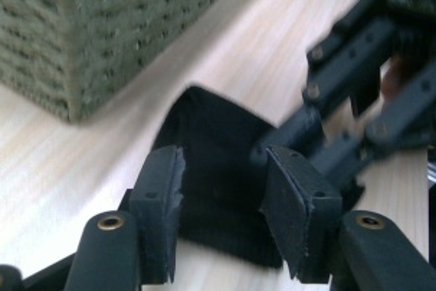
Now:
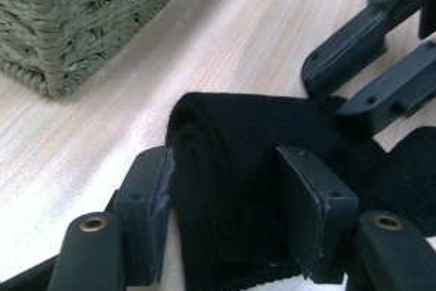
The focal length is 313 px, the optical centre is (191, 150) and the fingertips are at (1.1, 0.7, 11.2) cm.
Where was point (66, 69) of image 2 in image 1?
[84, 101]
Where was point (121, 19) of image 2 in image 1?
[127, 63]
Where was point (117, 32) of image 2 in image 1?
[124, 73]
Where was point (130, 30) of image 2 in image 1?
[134, 72]
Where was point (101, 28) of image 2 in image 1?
[112, 70]
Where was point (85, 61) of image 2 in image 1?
[98, 95]
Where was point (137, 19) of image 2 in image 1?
[140, 63]
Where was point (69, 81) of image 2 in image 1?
[86, 110]
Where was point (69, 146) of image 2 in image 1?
[84, 160]
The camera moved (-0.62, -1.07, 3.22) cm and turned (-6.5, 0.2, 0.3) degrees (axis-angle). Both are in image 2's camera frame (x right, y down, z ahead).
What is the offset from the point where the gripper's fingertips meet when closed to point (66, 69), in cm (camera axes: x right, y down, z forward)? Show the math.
In image 1: (84, 101)
Lens distortion: small
With the camera's turn undone = (84, 101) rotated by (6.5, -0.2, -0.3) degrees = (80, 64)
Parallax in x = 80 − 66 = 14 px
Pixels from centre = 80 − 191 = -111 px
Depth = (focal length × move right − pixels from centre × move ahead) ÷ parallax = (313 × (-0.62) − (-111) × 3.22) ÷ 14 = (-194.06 − (-357.42)) ÷ 14 = 163.36 ÷ 14 = 11.7 cm
Right of the camera = (x − centre x) × depth ÷ focal length = (66 − 191) × 11.7 ÷ 313 = -4.7 cm
Down from the camera = (y − centre y) × depth ÷ focal length = (69 − 150) × 11.7 ÷ 313 = -3.0 cm
Offset = (right, down, depth) − fingertips = (-4.7, -3.0, 11.7) − (1.1, 0.7, 11.2) = (-5.8, -3.7, 0.5) cm
Would closing now pinch that exact spot? no
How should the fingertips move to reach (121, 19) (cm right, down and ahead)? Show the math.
In image 1: (127, 63)
Lens distortion: small
With the camera's turn undone = (127, 63) rotated by (6.5, -0.2, -0.3) degrees = (123, 24)
Parallax in y = 24 − 19 = 5 px, too small to triangulate
Depth by eye ≈ 13.5 cm
Right of the camera = (x − centre x) × depth ÷ focal length = (121 − 191) × 13.5 ÷ 313 = -3.0 cm
Down from the camera = (y − centre y) × depth ÷ focal length = (19 − 150) × 13.5 ÷ 313 = -5.7 cm
Offset = (right, down, depth) − fingertips = (-3.0, -5.7, 13.5) − (1.1, 0.7, 11.2) = (-4.1, -6.4, 2.3) cm
Would closing now pinch that exact spot? no
